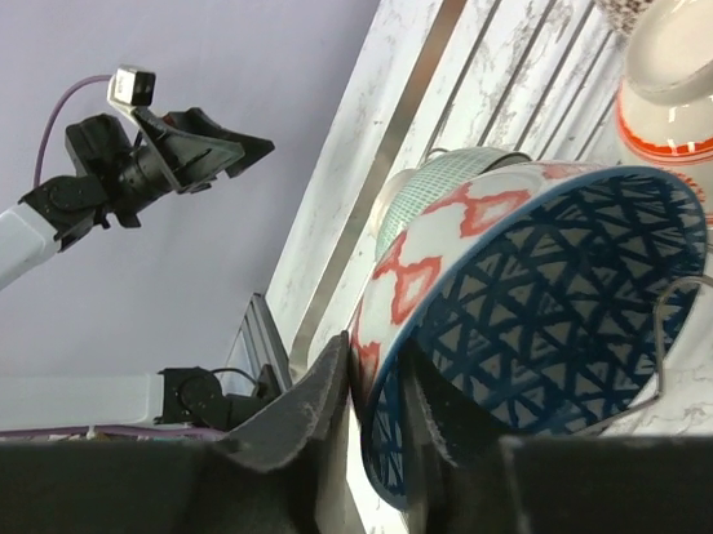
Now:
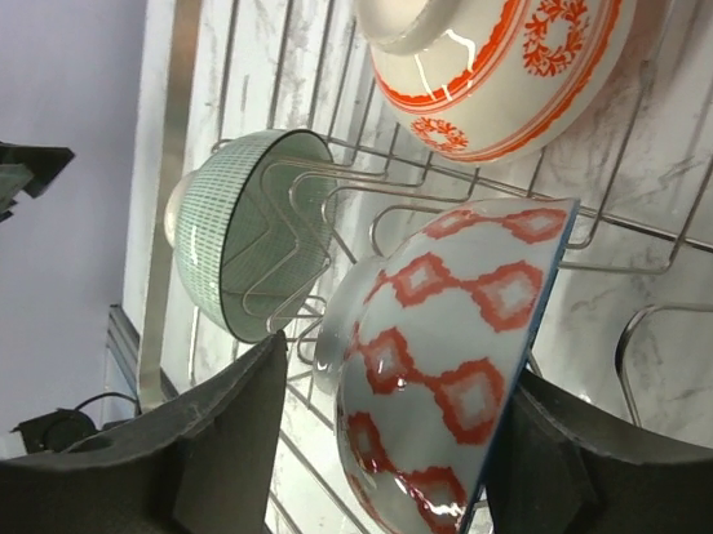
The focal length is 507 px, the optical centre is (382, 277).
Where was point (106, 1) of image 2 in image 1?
[331, 30]
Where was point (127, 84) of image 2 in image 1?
[326, 102]
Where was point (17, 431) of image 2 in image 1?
[161, 374]
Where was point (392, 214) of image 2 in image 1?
hidden
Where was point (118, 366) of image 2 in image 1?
[245, 347]
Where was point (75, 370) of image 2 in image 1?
[207, 343]
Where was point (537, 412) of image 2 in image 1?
on the gripper
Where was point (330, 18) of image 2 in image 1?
[559, 59]
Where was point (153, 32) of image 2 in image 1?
[364, 61]
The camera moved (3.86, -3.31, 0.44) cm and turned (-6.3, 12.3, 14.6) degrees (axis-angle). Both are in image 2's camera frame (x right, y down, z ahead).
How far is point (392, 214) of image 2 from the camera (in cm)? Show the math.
In image 1: hidden, so can't triangulate
Depth: about 30.6 cm
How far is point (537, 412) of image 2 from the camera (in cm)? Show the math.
In image 1: it moves with the camera, so can't triangulate
Depth: about 8.9 cm
